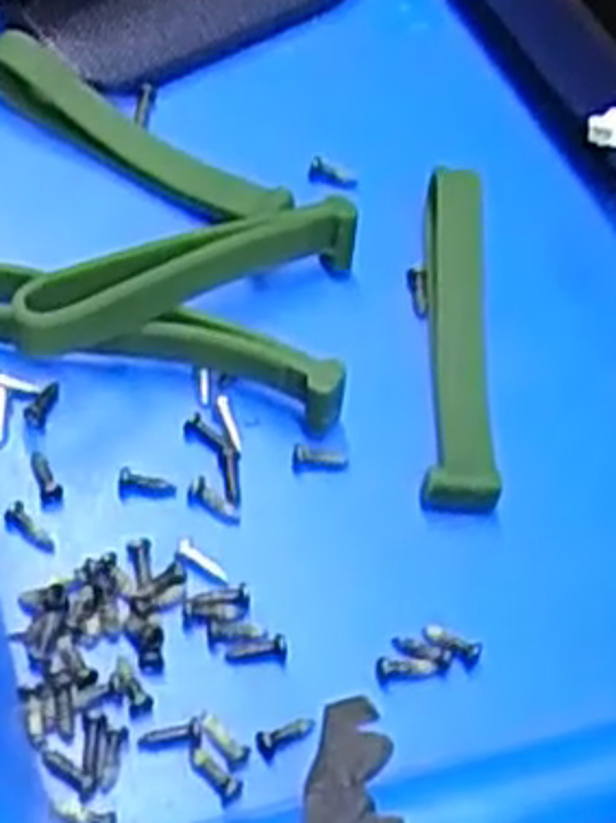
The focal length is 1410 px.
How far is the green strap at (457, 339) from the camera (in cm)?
23.4
